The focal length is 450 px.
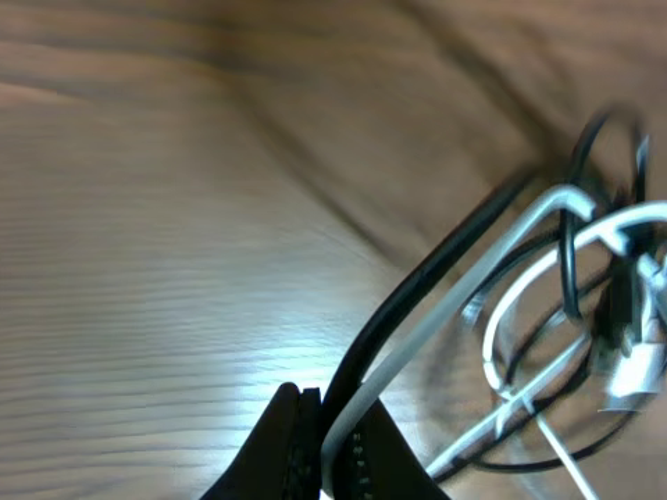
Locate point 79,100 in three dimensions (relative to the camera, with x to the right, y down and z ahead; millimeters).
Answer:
(-109, -64, 191)

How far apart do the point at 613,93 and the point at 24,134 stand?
0.910 ft

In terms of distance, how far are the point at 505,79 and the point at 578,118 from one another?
44mm

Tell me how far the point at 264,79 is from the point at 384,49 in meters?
0.057

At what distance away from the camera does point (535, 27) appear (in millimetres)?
216

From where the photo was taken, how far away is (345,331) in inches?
8.88

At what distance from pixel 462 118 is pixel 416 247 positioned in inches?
2.59

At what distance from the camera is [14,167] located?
0.191 metres

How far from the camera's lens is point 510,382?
24.5cm

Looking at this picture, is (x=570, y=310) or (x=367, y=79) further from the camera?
(x=570, y=310)

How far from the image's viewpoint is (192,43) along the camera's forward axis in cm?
19.4

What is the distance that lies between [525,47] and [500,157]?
53 millimetres

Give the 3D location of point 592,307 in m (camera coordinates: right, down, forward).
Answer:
(0.140, 0.031, 0.245)

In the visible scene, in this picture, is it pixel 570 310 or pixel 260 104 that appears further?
pixel 570 310

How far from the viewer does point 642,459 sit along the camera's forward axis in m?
0.267

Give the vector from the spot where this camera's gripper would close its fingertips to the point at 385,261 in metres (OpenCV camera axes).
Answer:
(0.028, -0.028, 0.128)

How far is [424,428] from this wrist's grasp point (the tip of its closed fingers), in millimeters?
167

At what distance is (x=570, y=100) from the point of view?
22.4 centimetres

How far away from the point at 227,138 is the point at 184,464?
16.2 centimetres

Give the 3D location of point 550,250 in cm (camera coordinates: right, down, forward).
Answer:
(11.3, 0.0, 23.6)

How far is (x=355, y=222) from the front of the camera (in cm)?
21.8

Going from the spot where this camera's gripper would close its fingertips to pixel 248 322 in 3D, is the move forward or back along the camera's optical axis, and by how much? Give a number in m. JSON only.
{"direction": "forward", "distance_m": 0.122}

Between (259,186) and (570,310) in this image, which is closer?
(259,186)

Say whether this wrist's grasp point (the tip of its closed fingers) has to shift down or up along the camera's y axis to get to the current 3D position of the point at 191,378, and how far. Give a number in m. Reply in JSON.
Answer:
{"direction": "down", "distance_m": 0.029}

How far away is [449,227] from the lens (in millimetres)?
226
